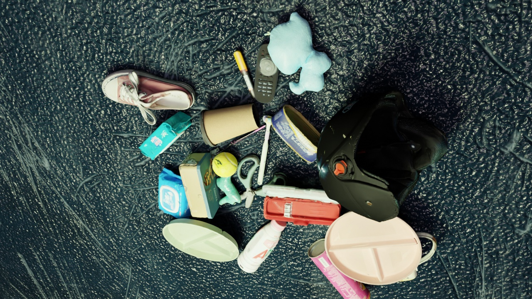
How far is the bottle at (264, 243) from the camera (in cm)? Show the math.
Edge pixels: (281, 221), (242, 270)
Real span ≈ 17.8 cm
Apparent span = √((281 − 242)² + (270 − 221)²) = 63 px
Focal length ≈ 380 px
Depth = focal length × real span / apparent span = 380 × 17.8 / 63 = 107.4 cm
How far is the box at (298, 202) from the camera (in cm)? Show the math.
Edge pixels: (258, 194), (339, 204)
Real span ≈ 20.9 cm
Apparent span = √((339 − 258)² + (204 − 194)²) = 82 px
Depth = focal length × real span / apparent span = 380 × 20.9 / 82 = 96.9 cm
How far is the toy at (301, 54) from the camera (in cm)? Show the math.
Edge pixels: (279, 24), (320, 90)
Real span ≈ 16.5 cm
Apparent span = √((320 − 279)² + (90 − 24)²) = 78 px
Depth = focal length × real span / apparent span = 380 × 16.5 / 78 = 80.4 cm
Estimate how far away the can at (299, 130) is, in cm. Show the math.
Edge pixels: (273, 115), (316, 158)
Real span ≈ 14.1 cm
Apparent span = √((316 − 273)² + (158 − 115)²) = 61 px
Depth = focal length × real span / apparent span = 380 × 14.1 / 61 = 87.8 cm
